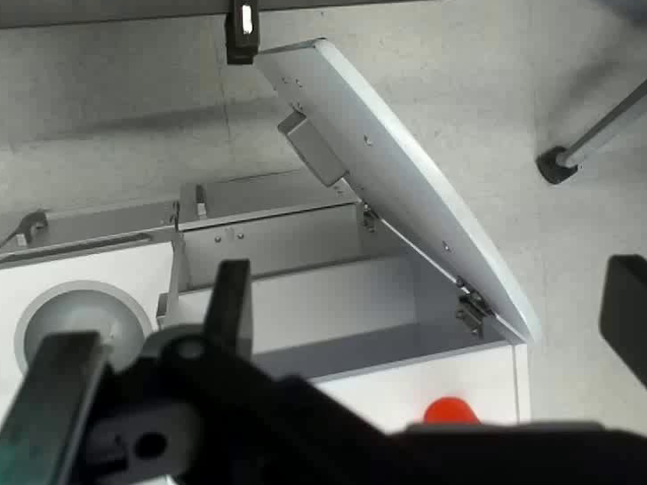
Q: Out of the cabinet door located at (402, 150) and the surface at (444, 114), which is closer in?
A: cabinet door located at (402, 150)
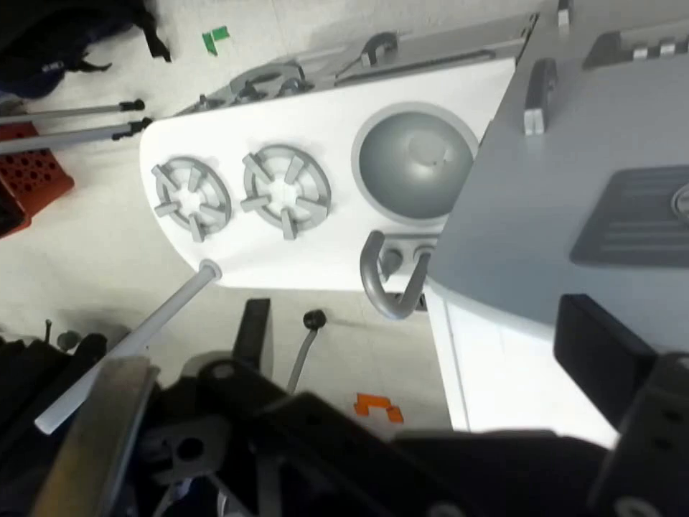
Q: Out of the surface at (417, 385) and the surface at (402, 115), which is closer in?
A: surface at (402, 115)
